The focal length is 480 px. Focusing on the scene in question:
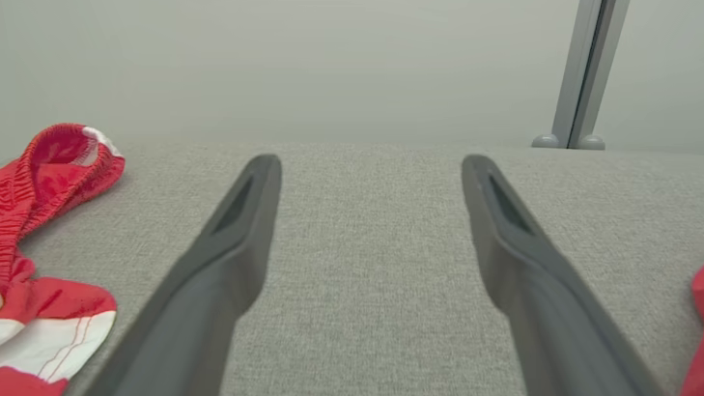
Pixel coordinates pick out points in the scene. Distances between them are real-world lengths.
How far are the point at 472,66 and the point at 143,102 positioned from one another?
511mm

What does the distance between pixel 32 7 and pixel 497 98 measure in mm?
695

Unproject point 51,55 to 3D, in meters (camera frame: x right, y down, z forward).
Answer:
(-0.457, -0.217, 0.721)

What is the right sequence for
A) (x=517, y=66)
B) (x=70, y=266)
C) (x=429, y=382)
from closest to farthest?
(x=429, y=382) → (x=70, y=266) → (x=517, y=66)

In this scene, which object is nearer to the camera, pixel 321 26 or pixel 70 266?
pixel 70 266

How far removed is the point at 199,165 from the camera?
40.1 centimetres

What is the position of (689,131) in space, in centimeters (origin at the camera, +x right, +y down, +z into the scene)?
(51.3, -9.7, 66.9)

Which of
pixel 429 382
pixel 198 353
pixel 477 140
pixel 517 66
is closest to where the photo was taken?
pixel 198 353

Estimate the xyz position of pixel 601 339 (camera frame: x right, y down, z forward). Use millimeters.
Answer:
(34, 20, 65)

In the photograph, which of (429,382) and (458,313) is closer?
(429,382)

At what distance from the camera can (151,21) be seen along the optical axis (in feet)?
2.205

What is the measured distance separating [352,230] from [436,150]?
14.4 centimetres

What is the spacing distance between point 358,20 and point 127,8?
33.2 centimetres

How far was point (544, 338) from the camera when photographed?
0.226ft

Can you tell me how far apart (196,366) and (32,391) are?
0.200m

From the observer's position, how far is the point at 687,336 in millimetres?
234

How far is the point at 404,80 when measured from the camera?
26.63 inches

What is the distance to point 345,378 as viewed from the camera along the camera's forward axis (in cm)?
22.7

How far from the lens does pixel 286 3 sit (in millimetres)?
633

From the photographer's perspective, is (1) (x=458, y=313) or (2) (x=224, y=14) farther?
(2) (x=224, y=14)

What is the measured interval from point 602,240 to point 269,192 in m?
0.269

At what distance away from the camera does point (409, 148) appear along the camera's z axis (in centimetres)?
42.4

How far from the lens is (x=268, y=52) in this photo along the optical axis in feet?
2.224
